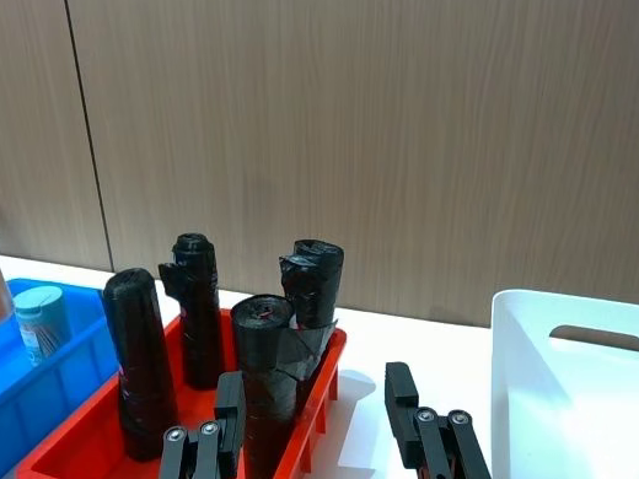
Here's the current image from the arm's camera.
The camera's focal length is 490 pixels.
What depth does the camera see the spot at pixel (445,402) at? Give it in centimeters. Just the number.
48.6
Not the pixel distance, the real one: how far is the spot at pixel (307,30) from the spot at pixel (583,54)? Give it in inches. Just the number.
11.1
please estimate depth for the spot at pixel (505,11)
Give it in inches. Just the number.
18.7
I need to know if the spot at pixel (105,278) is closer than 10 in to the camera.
No
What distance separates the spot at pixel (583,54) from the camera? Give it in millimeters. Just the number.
469
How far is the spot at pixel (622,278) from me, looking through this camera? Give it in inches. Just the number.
21.1
